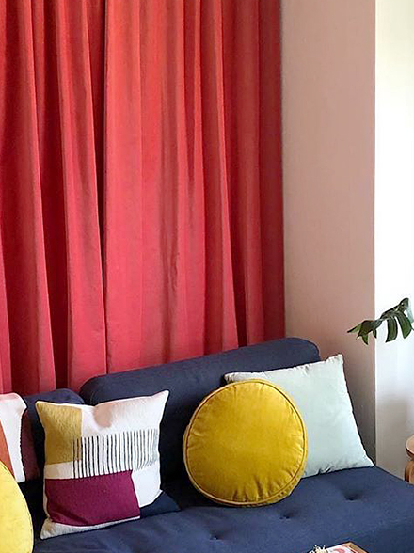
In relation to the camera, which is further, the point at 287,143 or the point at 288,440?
the point at 287,143

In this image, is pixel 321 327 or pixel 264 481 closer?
pixel 264 481

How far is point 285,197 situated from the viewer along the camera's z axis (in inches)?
149

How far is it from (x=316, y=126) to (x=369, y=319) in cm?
68

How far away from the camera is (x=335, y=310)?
3605 millimetres

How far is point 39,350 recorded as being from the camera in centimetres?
325

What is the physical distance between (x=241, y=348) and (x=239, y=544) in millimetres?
845

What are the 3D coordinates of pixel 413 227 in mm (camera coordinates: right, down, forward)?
(688, -165, 3491)

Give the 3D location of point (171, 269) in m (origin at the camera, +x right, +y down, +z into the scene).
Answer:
(-0.12, -0.02, 3.55)

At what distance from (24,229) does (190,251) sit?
609mm

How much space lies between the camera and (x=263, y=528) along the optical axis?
289 cm

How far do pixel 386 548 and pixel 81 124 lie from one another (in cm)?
157

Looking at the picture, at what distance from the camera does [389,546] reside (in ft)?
9.60

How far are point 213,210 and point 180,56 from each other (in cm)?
52

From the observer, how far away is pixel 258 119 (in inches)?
146

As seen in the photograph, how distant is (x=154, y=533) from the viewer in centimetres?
286

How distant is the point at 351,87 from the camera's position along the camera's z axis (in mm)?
3420

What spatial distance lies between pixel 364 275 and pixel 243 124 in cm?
68

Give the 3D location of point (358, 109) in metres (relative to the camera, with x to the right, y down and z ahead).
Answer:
(0.49, -0.54, 3.40)

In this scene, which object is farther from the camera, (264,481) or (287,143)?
(287,143)

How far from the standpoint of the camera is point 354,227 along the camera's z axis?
3477 mm
